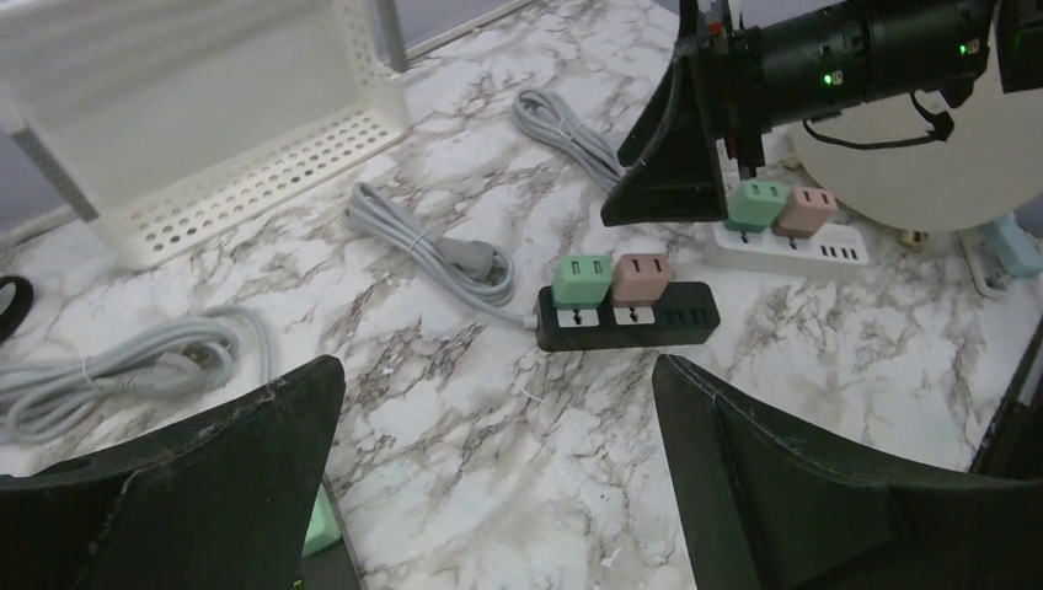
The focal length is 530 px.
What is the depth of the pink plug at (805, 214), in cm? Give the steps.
Actual size ≈ 5.0 cm
Opposite edges: (793, 237), (820, 189)
Size in the image = √((820 - 793)² + (237 - 189)²) = 55 px
Distance = focal length × actual size / size in the image = 530 × 5.0 / 55 = 48.2 cm
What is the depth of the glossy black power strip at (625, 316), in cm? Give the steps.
Actual size ≈ 15.9 cm
Opposite edges: (538, 319), (718, 314)
Size in the image = √((718 - 538)² + (319 - 314)²) = 180 px
Distance = focal length × actual size / size in the image = 530 × 15.9 / 180 = 46.8 cm
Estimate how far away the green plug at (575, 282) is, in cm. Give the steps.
Actual size ≈ 4.5 cm
Opposite edges: (552, 282), (610, 282)
Size in the image = 610 - 552 = 58 px
Distance = focal length × actual size / size in the image = 530 × 4.5 / 58 = 41.1 cm
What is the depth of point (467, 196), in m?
0.543
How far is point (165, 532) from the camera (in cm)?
7.3
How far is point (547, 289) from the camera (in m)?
0.459
